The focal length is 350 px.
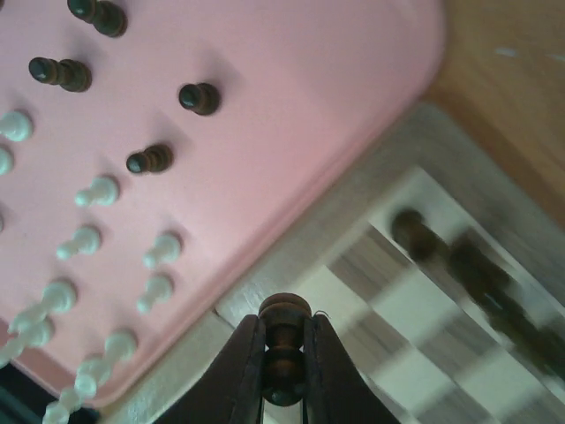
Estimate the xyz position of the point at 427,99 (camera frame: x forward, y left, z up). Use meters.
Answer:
(0.167, -0.070, 0.054)

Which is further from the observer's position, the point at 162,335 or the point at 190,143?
the point at 162,335

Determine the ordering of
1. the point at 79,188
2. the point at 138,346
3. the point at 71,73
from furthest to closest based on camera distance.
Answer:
the point at 138,346 → the point at 79,188 → the point at 71,73

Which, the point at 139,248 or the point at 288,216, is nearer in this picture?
the point at 288,216

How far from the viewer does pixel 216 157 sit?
0.182 meters

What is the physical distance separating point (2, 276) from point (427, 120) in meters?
0.259

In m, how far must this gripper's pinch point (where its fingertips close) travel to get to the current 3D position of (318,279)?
0.075

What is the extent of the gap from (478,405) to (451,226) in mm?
99

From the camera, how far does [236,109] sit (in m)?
0.174

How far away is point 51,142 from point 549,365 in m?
0.272

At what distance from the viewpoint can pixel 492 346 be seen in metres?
0.169

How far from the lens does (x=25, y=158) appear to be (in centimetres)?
19.3

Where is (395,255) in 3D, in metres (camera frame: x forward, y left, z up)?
(0.162, -0.053, -0.021)

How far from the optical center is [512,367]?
17.0 cm

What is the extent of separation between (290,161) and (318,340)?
11.8 cm

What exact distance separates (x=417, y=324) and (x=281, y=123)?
12.1cm

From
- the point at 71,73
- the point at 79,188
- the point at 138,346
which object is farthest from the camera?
the point at 138,346

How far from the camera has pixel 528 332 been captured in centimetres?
13.9

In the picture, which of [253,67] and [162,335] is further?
[162,335]

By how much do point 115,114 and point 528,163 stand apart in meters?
0.212

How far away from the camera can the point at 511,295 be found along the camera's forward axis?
16.1 cm

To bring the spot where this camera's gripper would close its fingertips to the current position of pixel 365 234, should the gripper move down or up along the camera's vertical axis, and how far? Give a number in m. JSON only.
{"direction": "up", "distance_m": 0.023}

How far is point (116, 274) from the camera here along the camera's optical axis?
0.205 meters

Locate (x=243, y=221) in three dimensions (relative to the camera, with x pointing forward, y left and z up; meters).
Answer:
(0.188, 0.022, -0.005)

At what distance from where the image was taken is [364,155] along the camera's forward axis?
0.506 feet

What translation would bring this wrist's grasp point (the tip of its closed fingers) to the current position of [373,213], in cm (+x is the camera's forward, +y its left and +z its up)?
(6.3, -4.0, 3.3)

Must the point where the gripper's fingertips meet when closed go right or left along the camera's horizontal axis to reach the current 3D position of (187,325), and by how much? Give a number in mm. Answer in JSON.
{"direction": "left", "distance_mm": 55}
